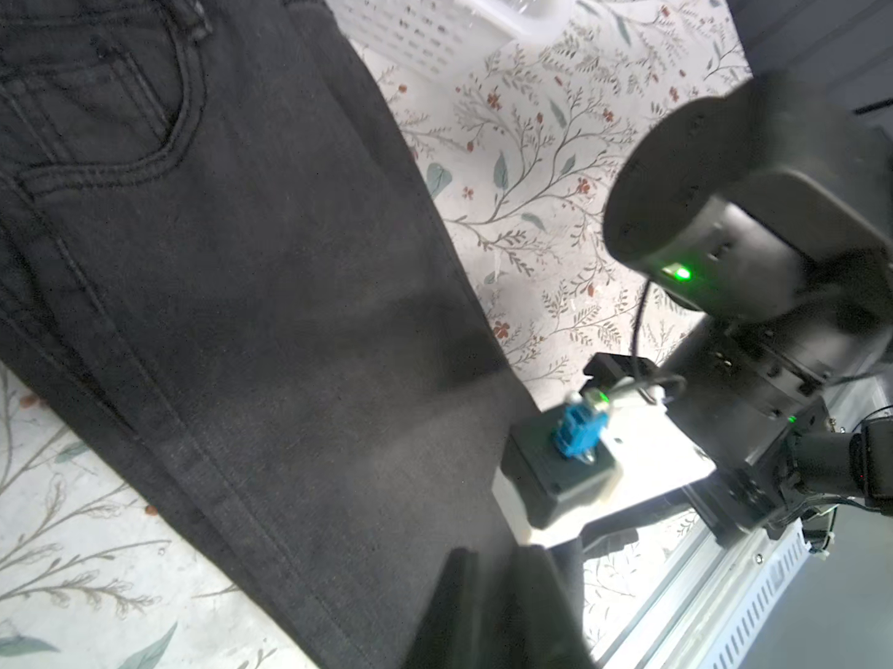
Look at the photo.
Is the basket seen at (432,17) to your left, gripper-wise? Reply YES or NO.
YES
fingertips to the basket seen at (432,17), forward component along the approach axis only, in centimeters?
23.0 centimeters or so.
